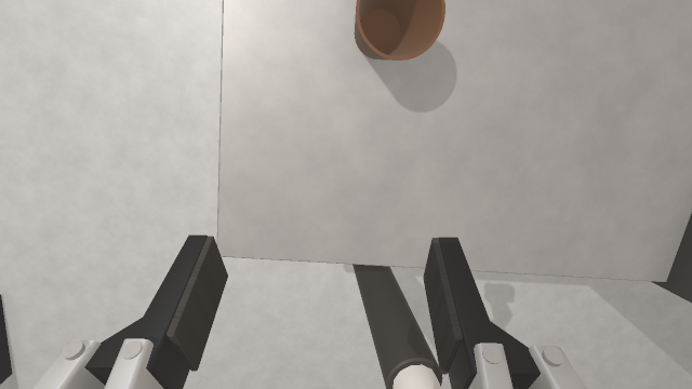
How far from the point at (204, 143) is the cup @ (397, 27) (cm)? 79.7 cm
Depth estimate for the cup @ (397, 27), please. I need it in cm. 42.5 cm
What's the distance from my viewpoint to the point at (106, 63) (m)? 0.975 m
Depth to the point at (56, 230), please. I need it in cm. 107.7 cm
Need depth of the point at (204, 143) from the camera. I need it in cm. 105.6 cm
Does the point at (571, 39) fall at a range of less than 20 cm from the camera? No
